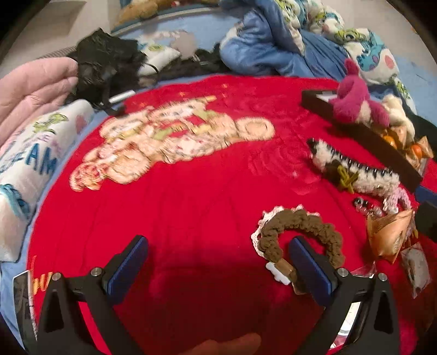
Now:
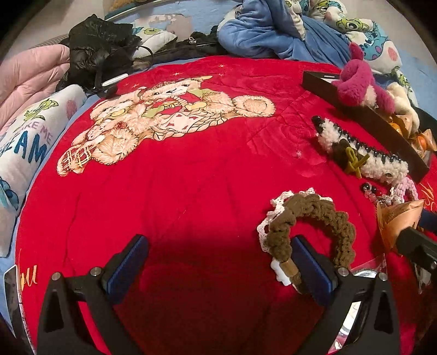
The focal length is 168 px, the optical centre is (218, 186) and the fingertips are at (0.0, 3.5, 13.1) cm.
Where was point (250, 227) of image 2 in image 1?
[247, 237]
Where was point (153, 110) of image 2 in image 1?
[162, 132]
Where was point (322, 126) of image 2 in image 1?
[316, 147]
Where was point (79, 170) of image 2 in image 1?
[94, 187]
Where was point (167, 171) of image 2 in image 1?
[178, 192]
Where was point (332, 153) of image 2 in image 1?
[326, 172]
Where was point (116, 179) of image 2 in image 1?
[131, 197]
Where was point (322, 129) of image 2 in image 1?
[316, 151]
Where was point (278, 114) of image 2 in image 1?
[277, 136]
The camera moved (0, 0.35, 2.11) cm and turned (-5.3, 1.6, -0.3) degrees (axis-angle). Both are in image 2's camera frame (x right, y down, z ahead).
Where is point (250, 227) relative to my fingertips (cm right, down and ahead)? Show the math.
In image 1: (247, 237)
Lens distortion: small
Without the rotation = (247, 237) rotated by (5.3, -1.6, 0.3) degrees = (241, 220)
Parallax in x = 241 - 250 = -9 px, too small to triangulate
Depth ≈ 10.8 cm
Right of the camera ≈ 2.1 cm
Down from the camera ≈ 2.8 cm
From the fingertips = (right, down, depth) - fingertips = (2.1, 2.8, 10.8) - (0.0, 3.5, 13.1) = (2.1, -0.7, -2.3) cm
Between the fingers? maybe
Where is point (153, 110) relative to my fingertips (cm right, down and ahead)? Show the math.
In image 1: (162, 132)
Lens distortion: too large to triangulate
Depth ≈ 22.7 cm
Right of the camera ≈ -10.1 cm
Down from the camera ≈ -11.9 cm
From the fingertips = (right, down, depth) - fingertips = (-10.1, -11.9, 22.7) - (0.0, 3.5, 13.1) = (-10.1, -15.4, 9.6) cm
Between the fingers? no
